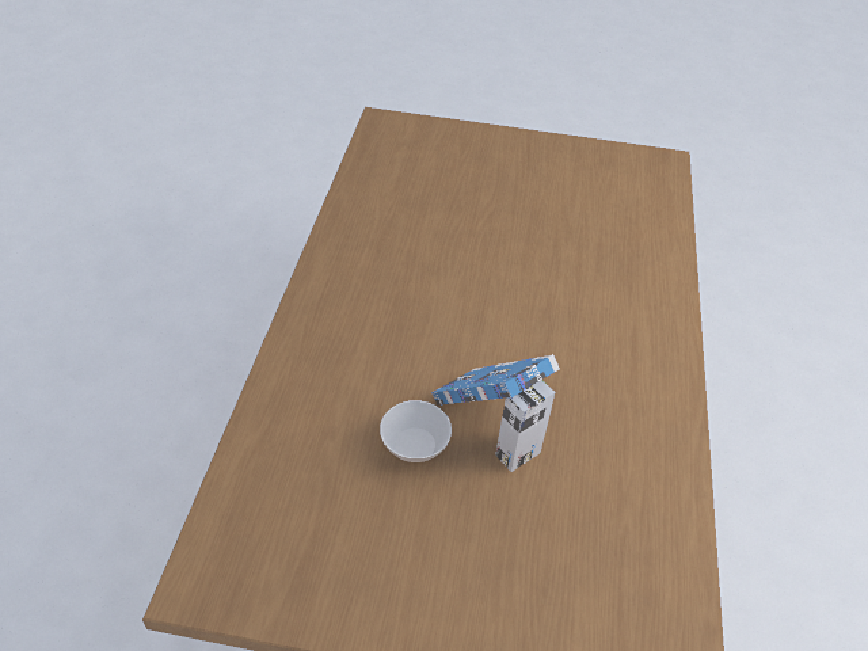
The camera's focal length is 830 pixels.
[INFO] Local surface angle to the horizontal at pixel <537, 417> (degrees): 90
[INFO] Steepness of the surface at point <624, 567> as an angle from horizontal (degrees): 0
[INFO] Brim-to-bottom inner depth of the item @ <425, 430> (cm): 3.5
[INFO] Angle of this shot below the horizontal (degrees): 47
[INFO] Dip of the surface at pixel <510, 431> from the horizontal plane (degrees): 90
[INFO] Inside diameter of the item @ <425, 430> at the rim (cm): 9.1
